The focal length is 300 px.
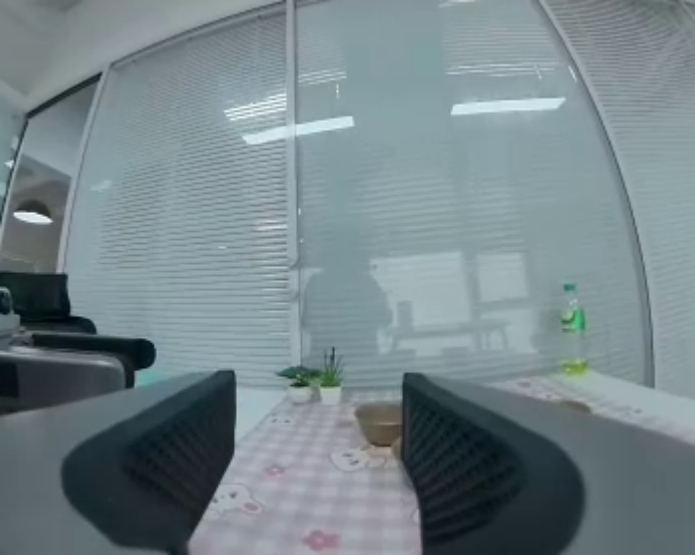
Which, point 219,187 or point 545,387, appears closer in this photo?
point 545,387

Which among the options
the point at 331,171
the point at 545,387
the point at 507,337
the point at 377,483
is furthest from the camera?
the point at 331,171

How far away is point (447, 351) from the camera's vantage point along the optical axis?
851 millimetres

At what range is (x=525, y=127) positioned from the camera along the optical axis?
2.820ft

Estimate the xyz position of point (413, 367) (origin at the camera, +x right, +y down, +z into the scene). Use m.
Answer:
(0.188, 0.258, 0.857)

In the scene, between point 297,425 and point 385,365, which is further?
point 385,365

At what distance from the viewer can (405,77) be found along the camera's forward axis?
92.4 cm

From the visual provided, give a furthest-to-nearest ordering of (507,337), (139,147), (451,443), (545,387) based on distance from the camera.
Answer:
(139,147)
(507,337)
(545,387)
(451,443)

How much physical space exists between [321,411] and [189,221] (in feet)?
2.509

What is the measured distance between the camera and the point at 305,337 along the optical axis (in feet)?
2.904

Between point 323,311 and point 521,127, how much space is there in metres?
0.880

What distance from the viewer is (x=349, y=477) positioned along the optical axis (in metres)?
0.402

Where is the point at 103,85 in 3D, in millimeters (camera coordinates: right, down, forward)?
(-1304, -993, 1103)

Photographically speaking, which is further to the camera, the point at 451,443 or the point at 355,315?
the point at 355,315

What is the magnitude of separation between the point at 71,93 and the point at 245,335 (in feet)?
6.225

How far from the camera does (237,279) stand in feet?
3.031

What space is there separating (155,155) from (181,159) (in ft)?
0.488

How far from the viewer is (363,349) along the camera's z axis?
0.875m

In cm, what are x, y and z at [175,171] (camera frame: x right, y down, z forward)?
(-66.0, -39.5, 99.6)

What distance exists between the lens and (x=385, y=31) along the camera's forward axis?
3.113ft

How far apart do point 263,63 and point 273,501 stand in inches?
53.21

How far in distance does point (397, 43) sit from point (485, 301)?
0.976 metres

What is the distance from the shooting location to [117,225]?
3.299ft
